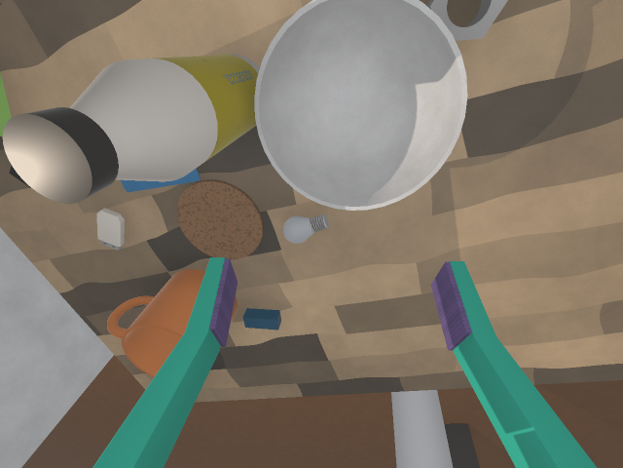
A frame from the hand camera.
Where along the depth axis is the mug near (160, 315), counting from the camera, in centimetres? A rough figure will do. 30
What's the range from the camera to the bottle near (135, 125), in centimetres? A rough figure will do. 12
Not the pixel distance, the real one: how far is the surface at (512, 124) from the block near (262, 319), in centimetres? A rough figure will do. 31
